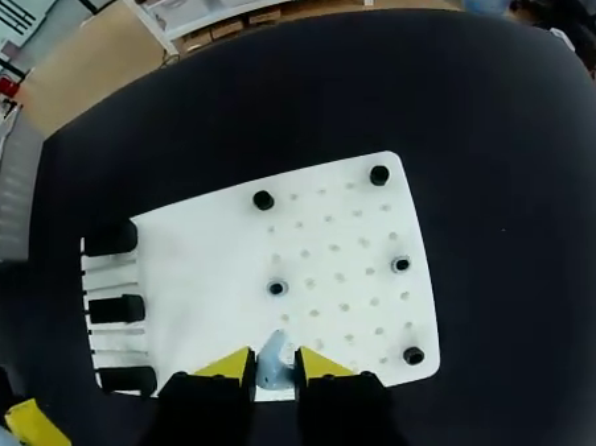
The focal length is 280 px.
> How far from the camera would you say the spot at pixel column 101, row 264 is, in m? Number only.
0.21
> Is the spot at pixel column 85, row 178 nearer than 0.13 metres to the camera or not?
nope
